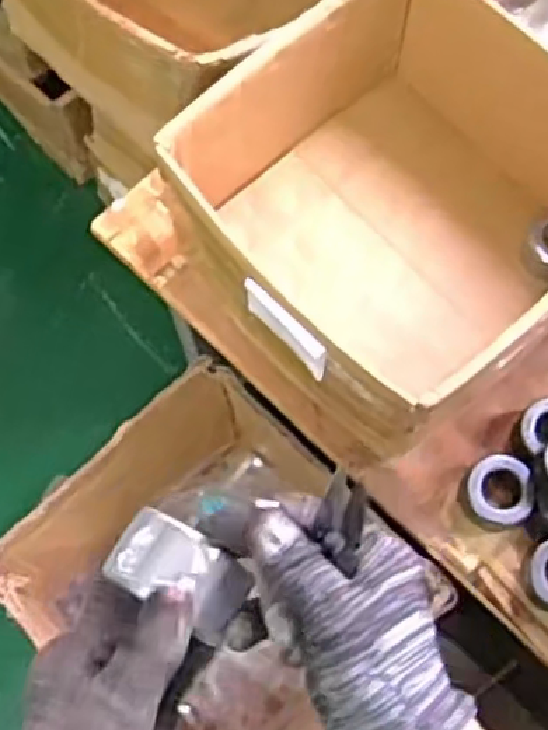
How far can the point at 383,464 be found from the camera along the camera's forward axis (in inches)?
32.94

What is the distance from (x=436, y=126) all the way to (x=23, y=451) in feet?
2.970

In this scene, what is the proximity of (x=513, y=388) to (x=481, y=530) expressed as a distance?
0.131 metres

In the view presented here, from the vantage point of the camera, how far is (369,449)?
843 mm

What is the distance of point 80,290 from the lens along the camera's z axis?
1.563 meters

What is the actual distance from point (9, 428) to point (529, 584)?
38.25 inches

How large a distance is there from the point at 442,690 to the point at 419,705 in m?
0.013

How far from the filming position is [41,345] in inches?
60.59

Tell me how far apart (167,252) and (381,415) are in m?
0.294

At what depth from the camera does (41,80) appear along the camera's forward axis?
4.222 ft

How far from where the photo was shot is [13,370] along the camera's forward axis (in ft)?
5.021

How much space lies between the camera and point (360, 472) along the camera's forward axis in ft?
2.753

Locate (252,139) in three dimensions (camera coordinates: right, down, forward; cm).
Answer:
(-2.0, -21.2, 85.0)

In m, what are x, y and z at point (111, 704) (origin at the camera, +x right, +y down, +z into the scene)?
(-0.065, 0.135, 0.372)

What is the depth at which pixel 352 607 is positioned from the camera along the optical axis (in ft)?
1.215

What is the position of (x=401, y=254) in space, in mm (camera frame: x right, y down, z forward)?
(125, -109, 892)

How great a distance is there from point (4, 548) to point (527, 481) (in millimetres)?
465

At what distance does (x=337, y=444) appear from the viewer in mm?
849
